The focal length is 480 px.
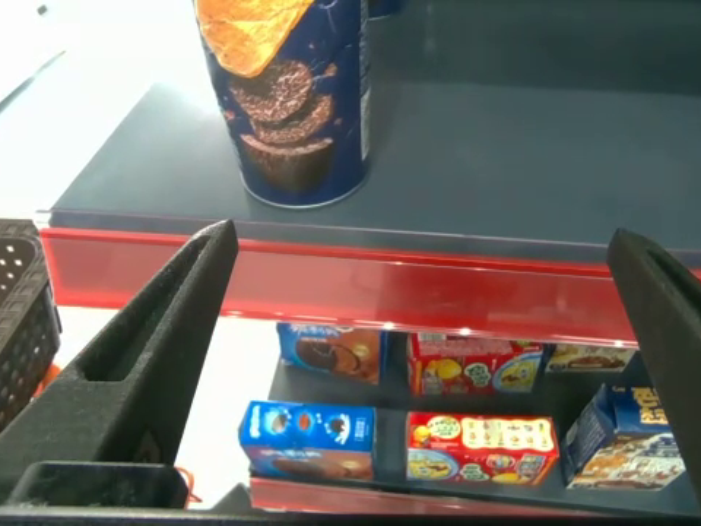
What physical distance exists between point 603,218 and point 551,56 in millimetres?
153

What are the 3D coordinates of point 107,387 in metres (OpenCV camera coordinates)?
(-0.039, 0.020, 0.079)

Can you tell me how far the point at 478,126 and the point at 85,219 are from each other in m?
0.204

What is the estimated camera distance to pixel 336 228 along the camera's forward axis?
21.5 cm

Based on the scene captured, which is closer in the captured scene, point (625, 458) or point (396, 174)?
point (396, 174)

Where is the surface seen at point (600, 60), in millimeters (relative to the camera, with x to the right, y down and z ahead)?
(165, -134, 304)

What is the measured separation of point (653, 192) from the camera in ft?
0.727

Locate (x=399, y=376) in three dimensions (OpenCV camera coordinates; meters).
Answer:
(0.062, 0.141, 0.592)

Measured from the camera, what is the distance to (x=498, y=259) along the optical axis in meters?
0.205

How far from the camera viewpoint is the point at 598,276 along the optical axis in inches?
7.78

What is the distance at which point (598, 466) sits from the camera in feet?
1.463

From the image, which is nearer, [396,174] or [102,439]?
[102,439]

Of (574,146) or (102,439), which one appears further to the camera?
(574,146)

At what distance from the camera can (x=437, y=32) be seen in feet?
1.100

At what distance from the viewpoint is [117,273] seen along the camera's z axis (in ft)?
0.768

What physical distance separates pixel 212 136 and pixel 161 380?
206 mm

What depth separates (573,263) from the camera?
202 mm

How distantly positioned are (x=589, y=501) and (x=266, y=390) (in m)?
0.385

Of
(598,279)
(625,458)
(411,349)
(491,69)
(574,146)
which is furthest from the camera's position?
(411,349)

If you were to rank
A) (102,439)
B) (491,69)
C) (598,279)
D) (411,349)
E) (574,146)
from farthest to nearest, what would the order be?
(411,349) > (491,69) > (574,146) > (598,279) > (102,439)

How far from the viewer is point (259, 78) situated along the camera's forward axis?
0.597ft

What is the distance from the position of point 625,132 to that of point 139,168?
260 millimetres

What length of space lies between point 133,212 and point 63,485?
0.185 metres
